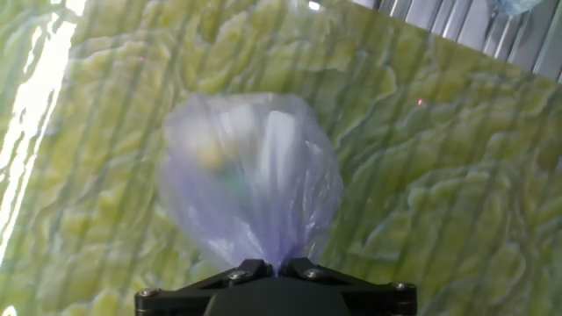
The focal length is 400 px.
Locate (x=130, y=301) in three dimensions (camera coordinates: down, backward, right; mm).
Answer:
(211, -571, -219)

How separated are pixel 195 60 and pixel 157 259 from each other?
0.939ft

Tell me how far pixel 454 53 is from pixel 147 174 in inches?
18.25

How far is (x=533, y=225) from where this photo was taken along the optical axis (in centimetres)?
57.9

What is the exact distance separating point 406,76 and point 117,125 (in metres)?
0.409

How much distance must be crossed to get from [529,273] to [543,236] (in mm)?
58

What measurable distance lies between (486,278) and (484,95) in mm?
266

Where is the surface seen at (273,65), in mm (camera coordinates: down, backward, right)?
(-124, -554, -14)

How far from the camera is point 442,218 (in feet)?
1.886

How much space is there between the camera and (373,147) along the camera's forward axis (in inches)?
22.25

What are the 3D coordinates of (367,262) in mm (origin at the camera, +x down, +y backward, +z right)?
(156, -576, 122)

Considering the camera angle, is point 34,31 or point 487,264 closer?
point 34,31

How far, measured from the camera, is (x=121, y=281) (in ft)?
1.862

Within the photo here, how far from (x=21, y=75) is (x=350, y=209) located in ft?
1.614

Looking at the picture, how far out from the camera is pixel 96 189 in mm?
558

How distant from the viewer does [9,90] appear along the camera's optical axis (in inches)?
21.43

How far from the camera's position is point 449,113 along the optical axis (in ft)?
1.854

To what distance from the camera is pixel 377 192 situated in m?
0.570

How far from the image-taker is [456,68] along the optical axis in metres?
0.561
